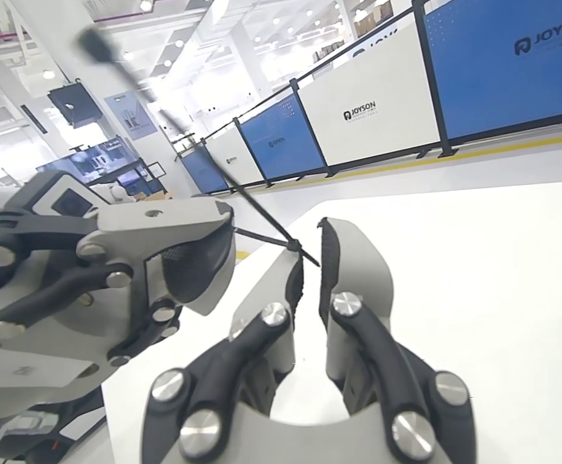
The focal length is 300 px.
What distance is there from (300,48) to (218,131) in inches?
110.25

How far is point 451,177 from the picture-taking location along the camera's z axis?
185.8 centimetres

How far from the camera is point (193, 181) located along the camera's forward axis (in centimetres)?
492.9

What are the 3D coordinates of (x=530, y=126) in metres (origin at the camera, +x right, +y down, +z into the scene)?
(1.756, -0.742, 1.763)

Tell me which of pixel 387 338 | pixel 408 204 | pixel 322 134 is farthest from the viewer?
pixel 322 134

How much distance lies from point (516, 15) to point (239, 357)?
95.67 inches

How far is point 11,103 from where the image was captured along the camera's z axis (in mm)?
4655

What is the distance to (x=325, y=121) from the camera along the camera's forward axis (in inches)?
114.86

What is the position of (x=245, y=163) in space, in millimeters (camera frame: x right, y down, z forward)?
(-450, -966, 4123)

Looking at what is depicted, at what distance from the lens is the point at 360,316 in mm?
80

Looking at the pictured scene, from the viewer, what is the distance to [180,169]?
4.756 metres

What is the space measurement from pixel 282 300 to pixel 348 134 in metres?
2.985

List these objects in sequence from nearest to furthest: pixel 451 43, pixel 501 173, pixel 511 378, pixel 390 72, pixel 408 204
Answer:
pixel 511 378
pixel 408 204
pixel 501 173
pixel 451 43
pixel 390 72

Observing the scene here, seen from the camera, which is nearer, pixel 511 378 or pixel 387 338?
pixel 387 338

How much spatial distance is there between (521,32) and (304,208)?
76.01 inches

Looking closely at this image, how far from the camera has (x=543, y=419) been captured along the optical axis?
0.153 m

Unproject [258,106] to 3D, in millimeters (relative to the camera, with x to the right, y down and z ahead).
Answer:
(-225, -1493, 3453)

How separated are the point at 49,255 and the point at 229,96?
613.7cm

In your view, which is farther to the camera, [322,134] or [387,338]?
[322,134]

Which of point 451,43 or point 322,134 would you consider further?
point 322,134

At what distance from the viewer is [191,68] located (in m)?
5.527

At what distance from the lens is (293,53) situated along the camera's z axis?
216.95 inches

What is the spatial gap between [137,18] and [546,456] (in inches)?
252.77
